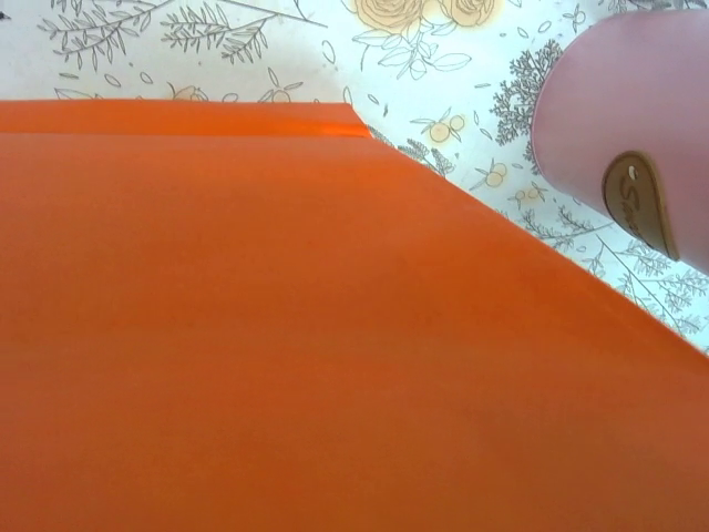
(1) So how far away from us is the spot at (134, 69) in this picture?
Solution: 20.5 centimetres
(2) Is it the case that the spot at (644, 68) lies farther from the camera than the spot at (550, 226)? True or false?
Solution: False
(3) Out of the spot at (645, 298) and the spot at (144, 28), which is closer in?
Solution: The spot at (144, 28)
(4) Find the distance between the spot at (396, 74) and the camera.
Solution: 22.7 centimetres
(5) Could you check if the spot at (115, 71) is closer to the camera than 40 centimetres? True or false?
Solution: True
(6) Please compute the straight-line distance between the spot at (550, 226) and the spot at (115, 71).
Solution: 26.6 centimetres
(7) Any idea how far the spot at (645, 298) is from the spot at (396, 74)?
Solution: 26.5 centimetres
